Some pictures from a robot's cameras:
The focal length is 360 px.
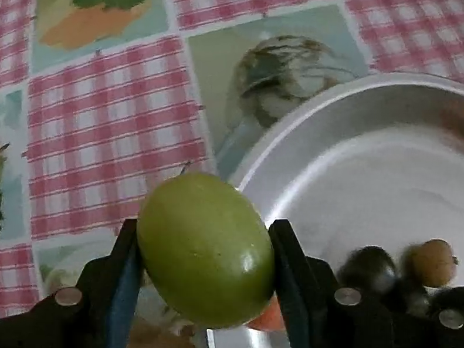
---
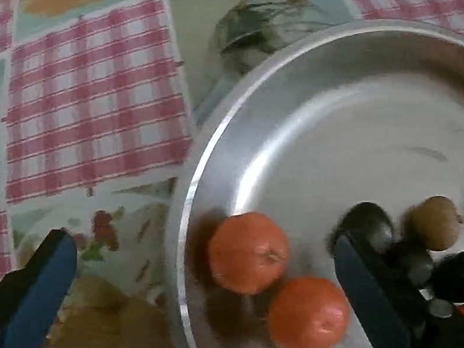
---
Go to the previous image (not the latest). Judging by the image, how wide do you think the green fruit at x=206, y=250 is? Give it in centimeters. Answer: 3.7
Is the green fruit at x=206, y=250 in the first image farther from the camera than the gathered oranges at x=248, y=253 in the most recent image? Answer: No.
